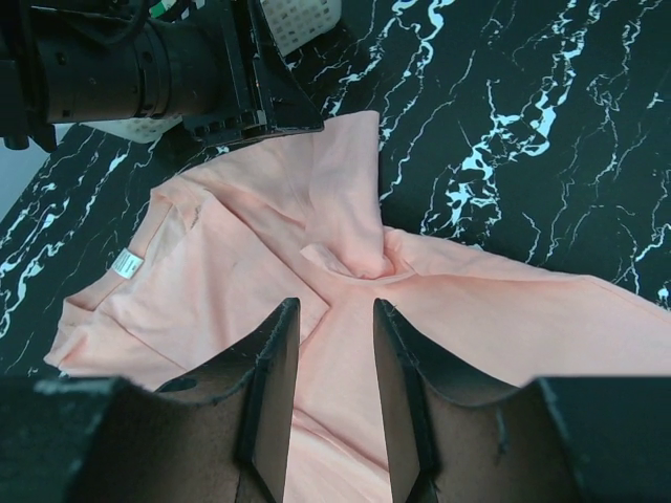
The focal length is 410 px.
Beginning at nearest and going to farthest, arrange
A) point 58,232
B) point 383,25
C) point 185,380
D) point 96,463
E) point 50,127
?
point 96,463 → point 185,380 → point 50,127 → point 383,25 → point 58,232

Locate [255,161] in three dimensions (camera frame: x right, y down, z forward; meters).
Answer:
(-0.088, -0.098, 0.427)

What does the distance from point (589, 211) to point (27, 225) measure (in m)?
0.611

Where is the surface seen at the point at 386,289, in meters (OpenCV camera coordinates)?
(0.039, 0.029, 0.349)

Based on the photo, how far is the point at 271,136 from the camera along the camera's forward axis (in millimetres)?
303

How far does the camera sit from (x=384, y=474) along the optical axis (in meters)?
0.305

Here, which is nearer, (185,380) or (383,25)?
(185,380)

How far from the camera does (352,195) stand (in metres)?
0.385

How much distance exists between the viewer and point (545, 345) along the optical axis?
0.303 m

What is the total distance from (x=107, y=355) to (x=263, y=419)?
385mm

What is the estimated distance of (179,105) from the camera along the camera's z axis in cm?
26.3

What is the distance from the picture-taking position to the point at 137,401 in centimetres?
3.9

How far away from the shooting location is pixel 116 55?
0.728 feet

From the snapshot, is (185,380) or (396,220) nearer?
(185,380)

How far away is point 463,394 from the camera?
6.7cm

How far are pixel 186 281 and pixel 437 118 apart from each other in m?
0.289

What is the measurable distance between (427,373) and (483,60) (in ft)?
1.299

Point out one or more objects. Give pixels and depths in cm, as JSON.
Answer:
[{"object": "small white label", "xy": [128, 264], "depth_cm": 42.6}]
